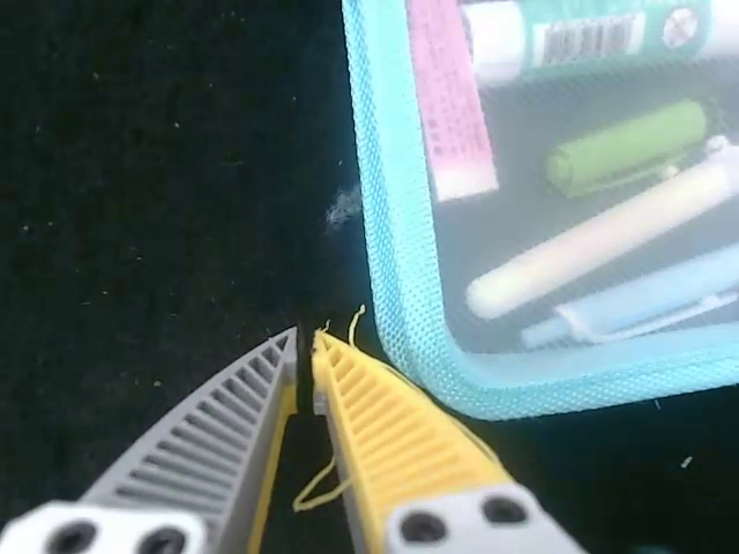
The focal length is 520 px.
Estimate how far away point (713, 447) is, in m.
0.143
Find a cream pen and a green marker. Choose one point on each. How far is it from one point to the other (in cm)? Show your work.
Cream pen: at (601, 237), depth ≈ 14.2 cm
Green marker: at (626, 146), depth ≈ 14.4 cm
Gap in the image plane ≈ 2.6 cm
Depth gap = 14.4 - 14.2 = 0.2 cm
Distance = √(gap in the image plane² + depth gap²) = √(2.6² + 0.2²) = 2.6 cm
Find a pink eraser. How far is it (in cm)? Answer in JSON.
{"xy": [449, 95], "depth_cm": 13.9}
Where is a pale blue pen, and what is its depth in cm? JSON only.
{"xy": [647, 302], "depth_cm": 14.1}
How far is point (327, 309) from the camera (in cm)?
13.9
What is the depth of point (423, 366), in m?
0.122
